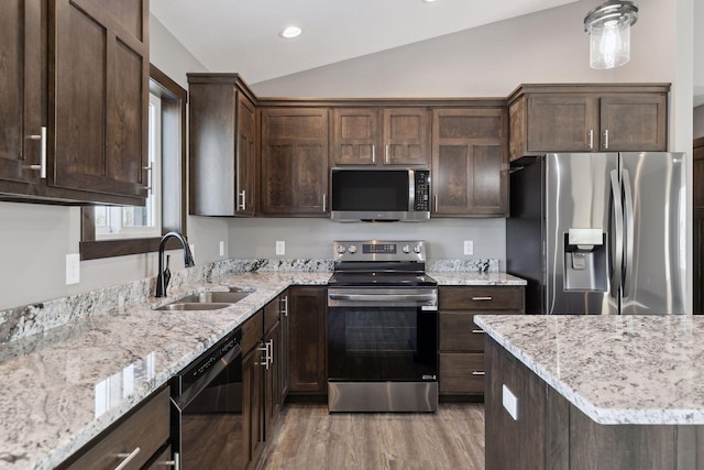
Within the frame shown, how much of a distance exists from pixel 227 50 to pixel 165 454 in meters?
2.61

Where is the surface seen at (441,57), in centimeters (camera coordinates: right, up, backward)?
(77, 153, -362)

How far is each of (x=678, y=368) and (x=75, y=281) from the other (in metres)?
2.04

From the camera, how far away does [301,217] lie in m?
3.35

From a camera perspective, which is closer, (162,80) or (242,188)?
(162,80)

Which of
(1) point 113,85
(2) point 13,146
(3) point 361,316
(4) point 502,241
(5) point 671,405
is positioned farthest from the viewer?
(4) point 502,241

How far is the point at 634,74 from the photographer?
3328 mm

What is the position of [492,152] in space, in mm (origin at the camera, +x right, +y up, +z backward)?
(1100, 647, -3291)

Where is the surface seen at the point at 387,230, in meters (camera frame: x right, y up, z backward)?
(0.31, 0.04, -3.60)

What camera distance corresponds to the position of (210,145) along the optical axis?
2.82 meters

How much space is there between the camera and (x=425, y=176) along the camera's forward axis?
128 inches

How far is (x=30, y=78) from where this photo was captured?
1.03 metres

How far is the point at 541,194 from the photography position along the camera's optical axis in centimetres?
282

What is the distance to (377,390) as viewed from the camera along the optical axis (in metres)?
2.92

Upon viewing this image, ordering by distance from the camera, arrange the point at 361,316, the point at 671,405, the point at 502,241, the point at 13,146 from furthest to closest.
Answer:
1. the point at 502,241
2. the point at 361,316
3. the point at 13,146
4. the point at 671,405

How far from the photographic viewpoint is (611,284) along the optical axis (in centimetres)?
275

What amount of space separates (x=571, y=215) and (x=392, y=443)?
185cm

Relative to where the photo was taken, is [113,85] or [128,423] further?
[113,85]

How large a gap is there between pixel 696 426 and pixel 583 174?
214 centimetres

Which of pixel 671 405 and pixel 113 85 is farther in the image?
pixel 113 85

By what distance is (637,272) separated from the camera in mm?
2754

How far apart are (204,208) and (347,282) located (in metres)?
1.10

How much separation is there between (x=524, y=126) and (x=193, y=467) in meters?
2.88
